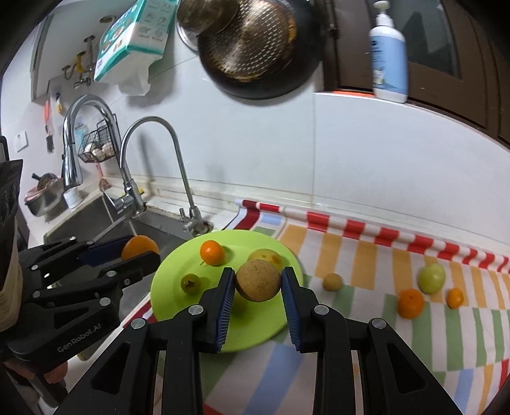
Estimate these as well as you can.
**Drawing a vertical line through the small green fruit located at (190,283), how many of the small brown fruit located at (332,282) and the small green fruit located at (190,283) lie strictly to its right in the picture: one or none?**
One.

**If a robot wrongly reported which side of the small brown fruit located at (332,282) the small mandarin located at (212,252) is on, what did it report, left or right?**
Right.

